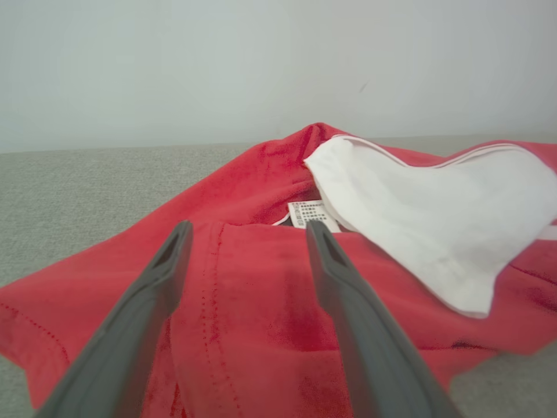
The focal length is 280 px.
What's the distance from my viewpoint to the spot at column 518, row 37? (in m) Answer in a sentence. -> The spot at column 518, row 37 appears at a camera distance of 0.418 m.
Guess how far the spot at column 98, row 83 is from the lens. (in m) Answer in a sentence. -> The spot at column 98, row 83 has a depth from the camera of 0.345 m.
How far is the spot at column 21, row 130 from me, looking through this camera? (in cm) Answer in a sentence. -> The range from the camera to the spot at column 21, row 130 is 35.9 cm.
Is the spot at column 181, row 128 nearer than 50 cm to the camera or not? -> Yes.
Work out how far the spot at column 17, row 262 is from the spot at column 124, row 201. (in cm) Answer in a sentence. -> Measured in 3D, the distance from the spot at column 17, row 262 to the spot at column 124, row 201 is 6.9 cm.
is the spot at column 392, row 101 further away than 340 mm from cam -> Yes.
